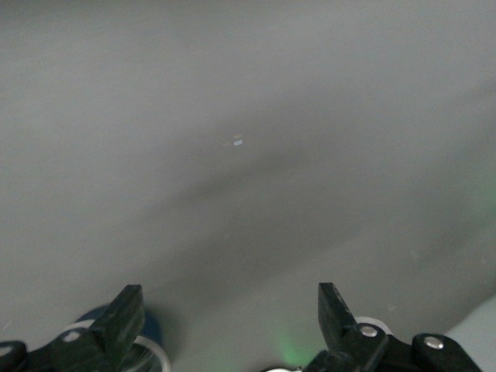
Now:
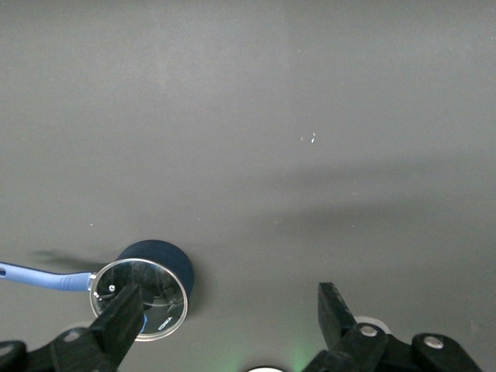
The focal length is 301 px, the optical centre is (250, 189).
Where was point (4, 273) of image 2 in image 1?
out of view
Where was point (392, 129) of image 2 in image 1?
[308, 109]
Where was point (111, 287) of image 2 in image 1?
out of view
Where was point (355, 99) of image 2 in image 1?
[267, 90]
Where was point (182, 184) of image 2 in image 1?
[112, 234]
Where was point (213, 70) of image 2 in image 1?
[105, 98]
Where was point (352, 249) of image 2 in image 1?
[305, 232]
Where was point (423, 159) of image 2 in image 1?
[341, 129]
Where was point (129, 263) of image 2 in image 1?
hidden
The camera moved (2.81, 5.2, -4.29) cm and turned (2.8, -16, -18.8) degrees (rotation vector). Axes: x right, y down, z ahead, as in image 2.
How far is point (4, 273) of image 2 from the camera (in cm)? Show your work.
In image 1: out of view, so can't triangulate
Depth ≈ 50.6 cm
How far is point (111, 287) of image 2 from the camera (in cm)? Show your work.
In image 1: out of view, so can't triangulate
Depth ≈ 50.6 cm
